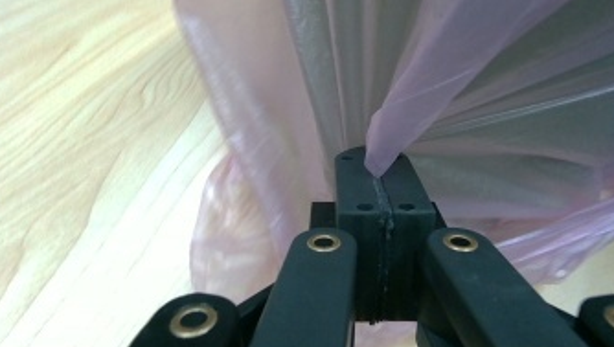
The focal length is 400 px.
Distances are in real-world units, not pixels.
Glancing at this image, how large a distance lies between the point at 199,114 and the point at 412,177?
17.0 cm

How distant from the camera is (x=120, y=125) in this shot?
23.1 cm

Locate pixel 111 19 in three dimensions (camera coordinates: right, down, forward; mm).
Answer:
(-137, -109, 291)

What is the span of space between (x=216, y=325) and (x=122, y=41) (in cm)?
26.8

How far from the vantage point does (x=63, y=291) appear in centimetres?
17.5

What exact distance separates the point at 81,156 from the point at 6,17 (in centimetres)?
14.9

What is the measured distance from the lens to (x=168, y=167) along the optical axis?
215 mm

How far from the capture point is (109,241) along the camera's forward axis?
18.9cm

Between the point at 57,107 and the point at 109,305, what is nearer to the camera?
the point at 109,305

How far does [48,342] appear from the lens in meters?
0.163

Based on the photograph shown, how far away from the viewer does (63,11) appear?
11.59 inches

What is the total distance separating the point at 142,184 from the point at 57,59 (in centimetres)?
12.1

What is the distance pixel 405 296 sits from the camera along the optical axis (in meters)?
0.085

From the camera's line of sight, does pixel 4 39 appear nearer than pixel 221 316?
No

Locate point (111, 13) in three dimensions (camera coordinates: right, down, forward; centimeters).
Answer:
(-13.9, -11.4, 29.5)

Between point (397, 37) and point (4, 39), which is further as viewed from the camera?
point (4, 39)

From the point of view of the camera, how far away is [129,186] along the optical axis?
20.7 centimetres

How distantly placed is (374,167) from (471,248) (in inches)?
1.46

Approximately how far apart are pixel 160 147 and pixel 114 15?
13.5cm

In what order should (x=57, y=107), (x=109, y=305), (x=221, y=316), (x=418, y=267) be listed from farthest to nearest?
1. (x=57, y=107)
2. (x=109, y=305)
3. (x=418, y=267)
4. (x=221, y=316)

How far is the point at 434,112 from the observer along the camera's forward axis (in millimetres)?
105

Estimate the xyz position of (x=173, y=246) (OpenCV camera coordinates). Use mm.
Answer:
(-61, 34, 188)

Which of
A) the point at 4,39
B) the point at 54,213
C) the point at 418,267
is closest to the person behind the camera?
the point at 418,267
